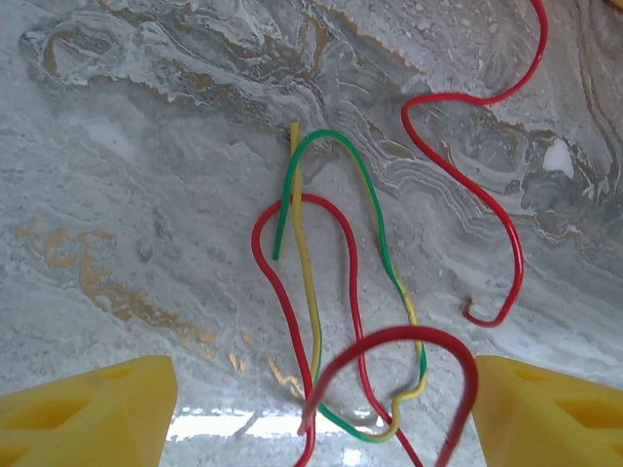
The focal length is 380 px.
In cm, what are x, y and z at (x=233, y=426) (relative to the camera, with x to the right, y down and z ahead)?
(-3.1, 7.1, 14.1)

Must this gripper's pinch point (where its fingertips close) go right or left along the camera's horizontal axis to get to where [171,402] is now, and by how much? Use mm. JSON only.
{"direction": "left", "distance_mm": 37}

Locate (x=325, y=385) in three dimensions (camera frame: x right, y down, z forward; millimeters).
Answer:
(4, 59, 149)

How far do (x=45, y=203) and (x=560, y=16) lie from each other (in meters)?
0.24

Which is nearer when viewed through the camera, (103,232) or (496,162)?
(103,232)

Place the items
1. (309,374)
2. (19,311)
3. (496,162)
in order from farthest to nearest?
(496,162) → (309,374) → (19,311)

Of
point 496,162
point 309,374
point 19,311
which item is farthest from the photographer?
point 496,162

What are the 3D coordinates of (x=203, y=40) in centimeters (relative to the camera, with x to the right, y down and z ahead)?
(-3.9, -6.8, 13.2)

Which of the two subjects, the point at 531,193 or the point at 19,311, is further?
the point at 531,193

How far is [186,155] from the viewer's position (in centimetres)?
13.2

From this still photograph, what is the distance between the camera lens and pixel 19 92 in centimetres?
11.5

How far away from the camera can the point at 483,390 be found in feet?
0.28

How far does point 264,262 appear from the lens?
142 millimetres

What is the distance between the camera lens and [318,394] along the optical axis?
0.484 ft

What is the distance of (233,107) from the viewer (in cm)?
13.7

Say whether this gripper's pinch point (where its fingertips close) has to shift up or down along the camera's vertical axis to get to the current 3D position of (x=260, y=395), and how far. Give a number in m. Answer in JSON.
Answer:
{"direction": "down", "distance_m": 0.026}

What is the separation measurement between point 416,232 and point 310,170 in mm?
54

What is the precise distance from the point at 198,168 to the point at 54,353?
7.5 centimetres

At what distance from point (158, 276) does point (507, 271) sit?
0.506 ft

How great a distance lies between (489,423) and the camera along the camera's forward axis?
0.275ft

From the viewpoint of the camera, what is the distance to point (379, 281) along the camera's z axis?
15.9 cm

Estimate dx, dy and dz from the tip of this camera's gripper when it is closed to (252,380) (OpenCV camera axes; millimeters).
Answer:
(-25, 20, 50)

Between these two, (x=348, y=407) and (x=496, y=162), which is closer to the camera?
(x=348, y=407)

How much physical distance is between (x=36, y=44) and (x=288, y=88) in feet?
0.26

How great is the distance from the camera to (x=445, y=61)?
0.544 ft

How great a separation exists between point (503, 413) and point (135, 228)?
0.385ft

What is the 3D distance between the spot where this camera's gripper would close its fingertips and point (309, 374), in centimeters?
5.8
